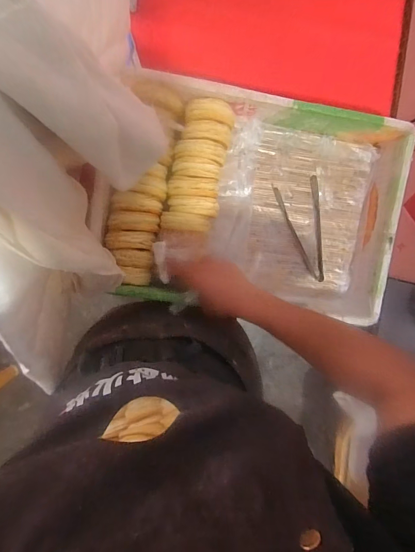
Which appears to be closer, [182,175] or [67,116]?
[67,116]

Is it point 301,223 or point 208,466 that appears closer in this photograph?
point 208,466

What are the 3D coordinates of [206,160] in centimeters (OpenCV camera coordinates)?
(0.0, -22.3, 64.5)

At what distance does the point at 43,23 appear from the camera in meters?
0.261

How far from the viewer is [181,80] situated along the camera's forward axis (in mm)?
609

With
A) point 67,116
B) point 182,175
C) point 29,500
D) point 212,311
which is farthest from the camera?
point 182,175

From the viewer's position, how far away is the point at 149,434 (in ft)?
0.950

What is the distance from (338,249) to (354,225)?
67mm

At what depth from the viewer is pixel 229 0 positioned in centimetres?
77.7

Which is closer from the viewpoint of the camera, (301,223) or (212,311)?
(212,311)

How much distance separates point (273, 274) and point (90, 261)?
1.407 feet

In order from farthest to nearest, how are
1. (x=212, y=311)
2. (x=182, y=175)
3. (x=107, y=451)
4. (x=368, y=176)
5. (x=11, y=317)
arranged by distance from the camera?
(x=368, y=176), (x=182, y=175), (x=212, y=311), (x=11, y=317), (x=107, y=451)

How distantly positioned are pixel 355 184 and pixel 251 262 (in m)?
0.299

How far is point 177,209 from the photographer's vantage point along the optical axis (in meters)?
0.664

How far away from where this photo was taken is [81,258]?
1.484 ft

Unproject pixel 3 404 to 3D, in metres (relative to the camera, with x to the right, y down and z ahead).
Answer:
(-0.976, 0.619, 1.664)

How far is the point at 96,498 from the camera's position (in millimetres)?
241

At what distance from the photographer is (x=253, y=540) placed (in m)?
0.209

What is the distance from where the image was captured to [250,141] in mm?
723

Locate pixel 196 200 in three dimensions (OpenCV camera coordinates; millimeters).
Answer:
(-20, -148, 653)

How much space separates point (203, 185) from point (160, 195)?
0.302 feet

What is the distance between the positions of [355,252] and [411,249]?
0.290 m

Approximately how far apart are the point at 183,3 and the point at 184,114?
12.66 inches
